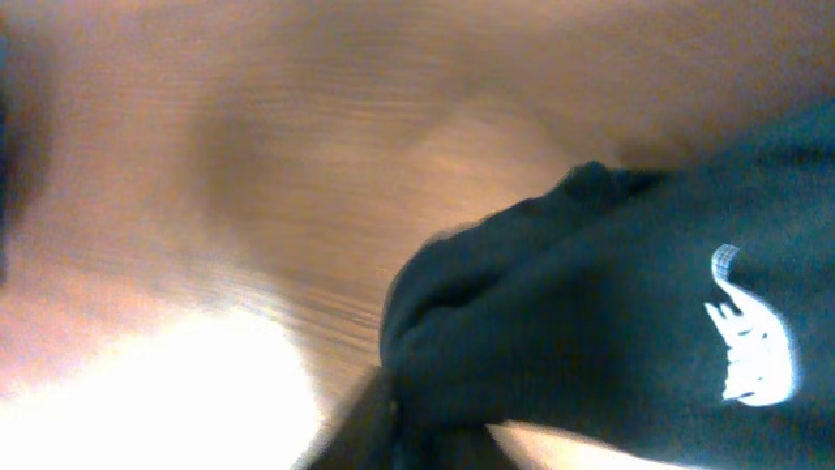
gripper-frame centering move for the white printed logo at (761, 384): right 175 millimeters, then down 86 millimeters
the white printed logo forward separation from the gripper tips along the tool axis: 91 millimeters
